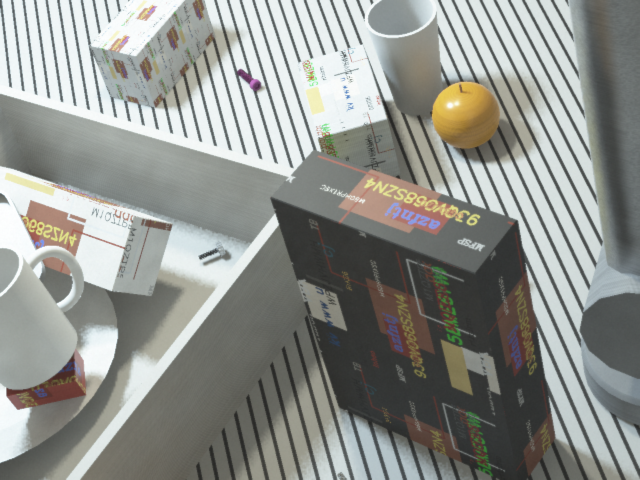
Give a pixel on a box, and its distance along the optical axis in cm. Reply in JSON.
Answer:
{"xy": [420, 312], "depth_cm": 119.2}

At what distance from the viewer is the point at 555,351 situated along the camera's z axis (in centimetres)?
138.5

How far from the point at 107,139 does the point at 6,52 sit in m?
0.362

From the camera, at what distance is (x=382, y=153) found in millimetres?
1554

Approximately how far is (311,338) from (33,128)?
389 millimetres

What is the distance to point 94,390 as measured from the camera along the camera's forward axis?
143.0 cm

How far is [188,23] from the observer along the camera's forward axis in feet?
5.727

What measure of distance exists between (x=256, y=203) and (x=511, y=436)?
1.231ft

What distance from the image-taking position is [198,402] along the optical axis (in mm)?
1358

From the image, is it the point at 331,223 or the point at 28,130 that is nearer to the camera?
the point at 331,223

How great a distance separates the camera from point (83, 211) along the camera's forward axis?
1470 millimetres

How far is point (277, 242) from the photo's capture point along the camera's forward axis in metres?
1.398

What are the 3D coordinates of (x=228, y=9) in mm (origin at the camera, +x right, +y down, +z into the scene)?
(-105, -265, 1828)

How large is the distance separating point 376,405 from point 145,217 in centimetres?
29.0

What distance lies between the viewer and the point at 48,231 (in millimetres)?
1486

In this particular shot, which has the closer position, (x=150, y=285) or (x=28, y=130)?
(x=150, y=285)

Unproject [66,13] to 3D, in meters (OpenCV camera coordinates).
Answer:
(-0.301, -0.269, 1.890)

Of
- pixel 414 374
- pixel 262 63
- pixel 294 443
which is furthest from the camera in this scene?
pixel 262 63
